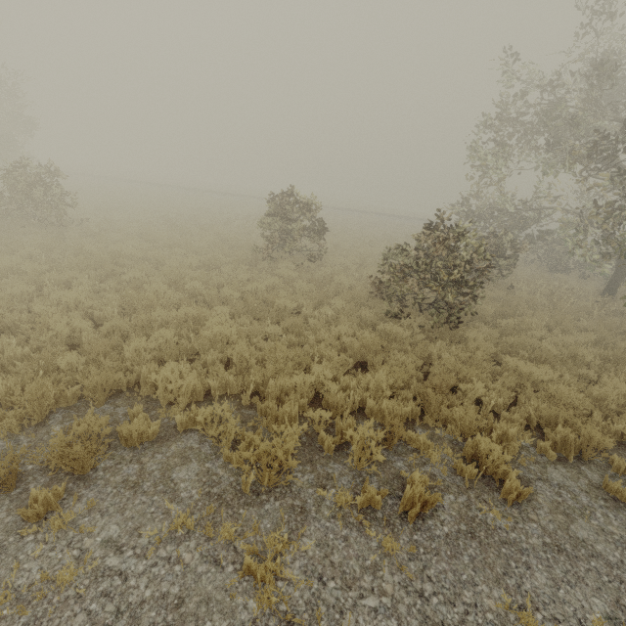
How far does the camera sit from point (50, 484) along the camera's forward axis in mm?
3596

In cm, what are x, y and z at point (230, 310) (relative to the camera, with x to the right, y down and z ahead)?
(-222, -7, 841)

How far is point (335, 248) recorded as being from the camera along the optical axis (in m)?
16.4

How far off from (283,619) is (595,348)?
1033 cm

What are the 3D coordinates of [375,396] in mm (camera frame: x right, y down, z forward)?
(1173, 1579, 5910)

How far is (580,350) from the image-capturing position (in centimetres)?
773

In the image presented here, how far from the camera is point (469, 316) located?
952 cm

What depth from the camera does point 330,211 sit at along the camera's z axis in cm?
3475

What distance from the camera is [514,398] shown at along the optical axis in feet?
21.7

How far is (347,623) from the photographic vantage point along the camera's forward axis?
9.12 ft

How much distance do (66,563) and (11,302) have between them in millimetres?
7156

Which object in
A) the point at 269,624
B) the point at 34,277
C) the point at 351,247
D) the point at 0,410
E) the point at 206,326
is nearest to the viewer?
the point at 269,624

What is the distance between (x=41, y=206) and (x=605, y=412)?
19.8 m

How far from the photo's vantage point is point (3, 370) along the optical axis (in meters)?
5.36

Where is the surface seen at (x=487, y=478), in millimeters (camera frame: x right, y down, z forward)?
(2467, 2342, 4422)

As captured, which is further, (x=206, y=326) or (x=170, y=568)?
(x=206, y=326)

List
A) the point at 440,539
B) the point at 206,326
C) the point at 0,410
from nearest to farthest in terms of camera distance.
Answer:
1. the point at 440,539
2. the point at 0,410
3. the point at 206,326

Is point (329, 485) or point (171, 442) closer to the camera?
point (329, 485)

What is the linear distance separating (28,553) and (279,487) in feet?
8.09

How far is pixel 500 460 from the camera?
4328 millimetres

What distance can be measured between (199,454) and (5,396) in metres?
3.02

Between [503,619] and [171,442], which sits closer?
[503,619]
